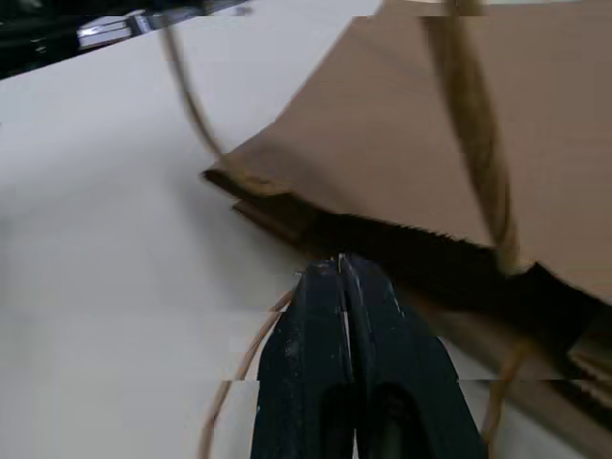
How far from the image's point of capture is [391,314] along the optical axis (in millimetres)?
71

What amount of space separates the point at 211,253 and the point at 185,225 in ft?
0.10

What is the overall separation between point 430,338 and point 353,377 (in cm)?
1.7

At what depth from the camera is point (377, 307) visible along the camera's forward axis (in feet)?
0.23

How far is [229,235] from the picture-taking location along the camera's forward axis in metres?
0.20

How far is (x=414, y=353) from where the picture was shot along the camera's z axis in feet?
0.21

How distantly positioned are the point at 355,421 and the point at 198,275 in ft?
0.46

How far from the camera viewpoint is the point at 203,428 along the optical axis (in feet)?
0.45

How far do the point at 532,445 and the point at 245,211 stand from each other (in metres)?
0.16

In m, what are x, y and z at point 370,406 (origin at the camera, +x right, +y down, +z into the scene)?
(0.011, 0.029, 0.060)

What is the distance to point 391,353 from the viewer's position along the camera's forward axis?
2.50 inches

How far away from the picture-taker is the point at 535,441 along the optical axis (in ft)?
0.39

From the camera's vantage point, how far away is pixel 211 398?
0.14 meters

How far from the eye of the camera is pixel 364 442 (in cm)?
6.3

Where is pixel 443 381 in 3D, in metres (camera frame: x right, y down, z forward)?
(0.023, 0.025, 0.061)

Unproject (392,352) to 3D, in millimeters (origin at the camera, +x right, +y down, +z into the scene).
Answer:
(16, 21, 64)
